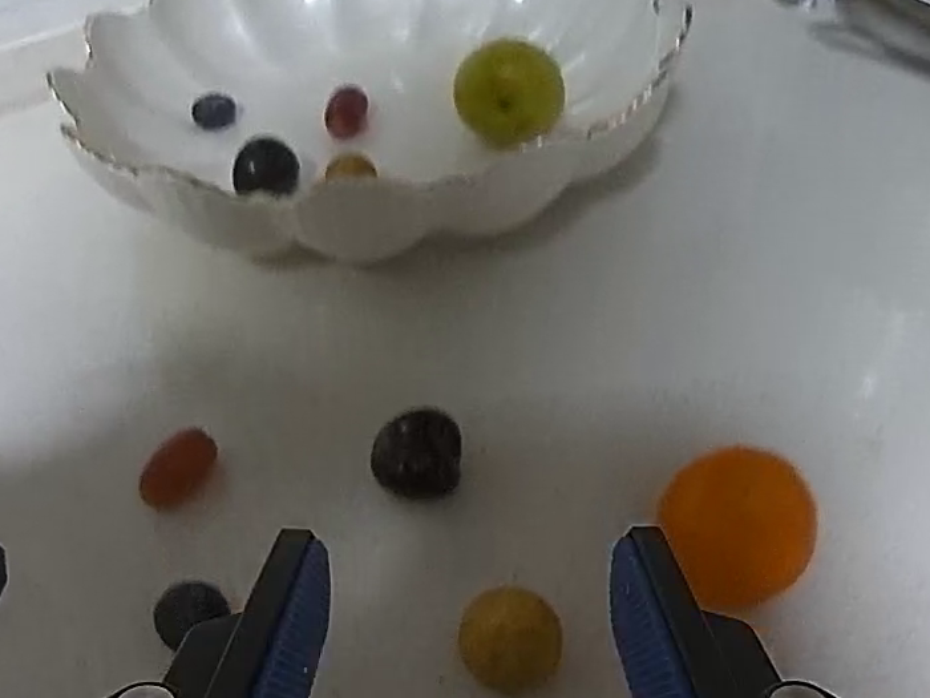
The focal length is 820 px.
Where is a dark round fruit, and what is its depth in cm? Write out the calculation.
Location: (416, 455)
Endpoints: (371, 454), (460, 454)
Apparent size = 460 - 371 = 89 px
True size ~ 2.6 cm
Distance = focal length * true size / apparent size = 820 * 2.6 / 89 = 24.0 cm
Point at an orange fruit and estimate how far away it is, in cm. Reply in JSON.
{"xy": [740, 515], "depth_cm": 19.6}
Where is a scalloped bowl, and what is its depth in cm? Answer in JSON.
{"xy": [387, 4], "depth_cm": 44.0}
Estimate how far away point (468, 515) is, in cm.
23.8
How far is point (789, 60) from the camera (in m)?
0.441
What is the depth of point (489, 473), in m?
0.249
